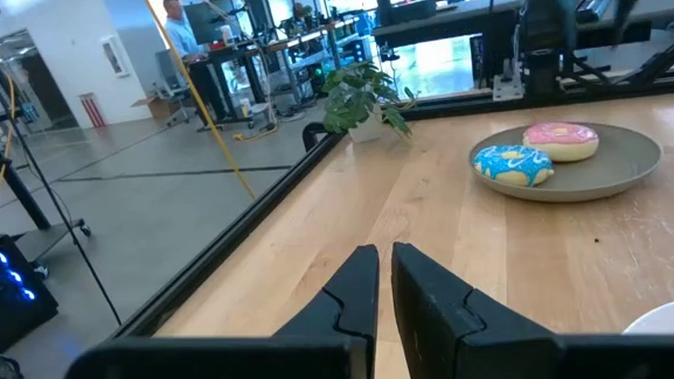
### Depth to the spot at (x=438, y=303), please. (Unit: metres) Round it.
Its depth is about 0.07 metres.

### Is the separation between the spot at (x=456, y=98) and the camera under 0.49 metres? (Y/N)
N

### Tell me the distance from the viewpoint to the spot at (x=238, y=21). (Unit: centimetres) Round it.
Its depth is about 387 centimetres.

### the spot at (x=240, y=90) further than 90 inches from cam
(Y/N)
Y

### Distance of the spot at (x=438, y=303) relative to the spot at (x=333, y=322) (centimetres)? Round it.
Just about 2 centimetres.

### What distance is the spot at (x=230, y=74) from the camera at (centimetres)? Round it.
415 centimetres.

